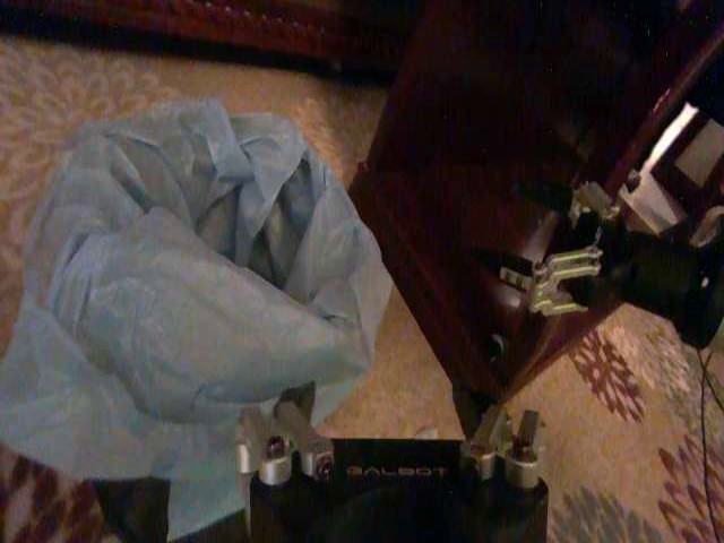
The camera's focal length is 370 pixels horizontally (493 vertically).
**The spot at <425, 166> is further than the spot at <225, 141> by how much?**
53.9 cm

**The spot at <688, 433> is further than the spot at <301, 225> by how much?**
49.6 cm

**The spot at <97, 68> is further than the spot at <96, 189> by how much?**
47.6 cm

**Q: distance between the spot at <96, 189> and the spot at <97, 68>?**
64.7 cm

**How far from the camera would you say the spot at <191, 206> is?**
32.5 cm

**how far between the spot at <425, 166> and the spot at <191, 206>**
63.1 cm

